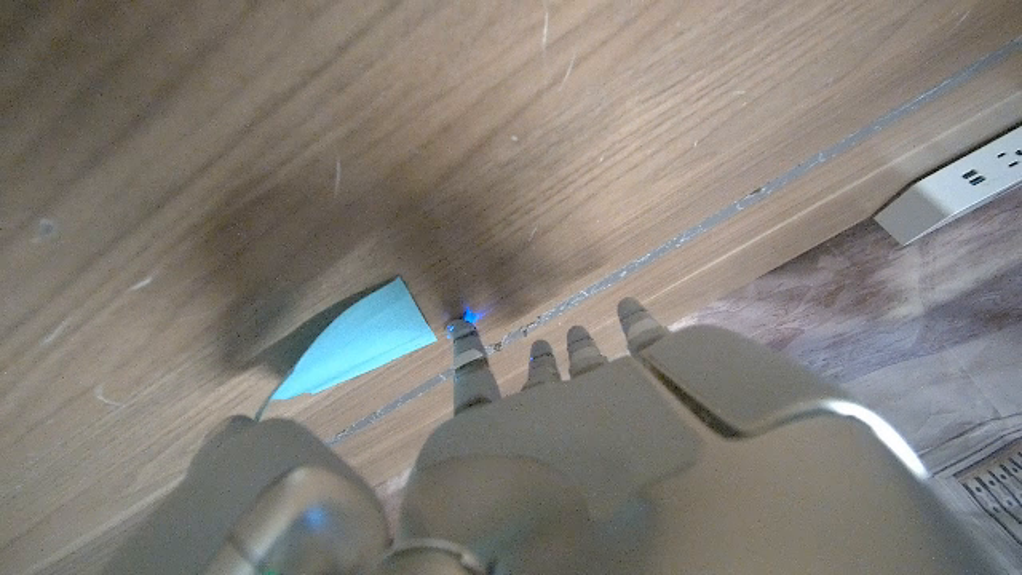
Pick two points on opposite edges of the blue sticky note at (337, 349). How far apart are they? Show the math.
Physical span: about 6.6 cm
Opposite edges: (291, 372), (417, 310)
Span in the image = sqrt((417 - 291)^2 + (372 - 310)^2) = 140 px
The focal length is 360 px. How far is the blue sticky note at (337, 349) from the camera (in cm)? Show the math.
Depth = focal length * physical span / span in the image = 360 * 6.6 / 140 = 17.0 cm
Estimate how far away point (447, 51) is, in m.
0.09
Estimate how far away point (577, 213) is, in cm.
17.1
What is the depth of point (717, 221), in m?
0.26
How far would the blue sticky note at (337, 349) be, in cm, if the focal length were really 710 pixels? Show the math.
Depth = focal length * physical span / span in the image = 710 * 6.6 / 140 = 33.5 cm
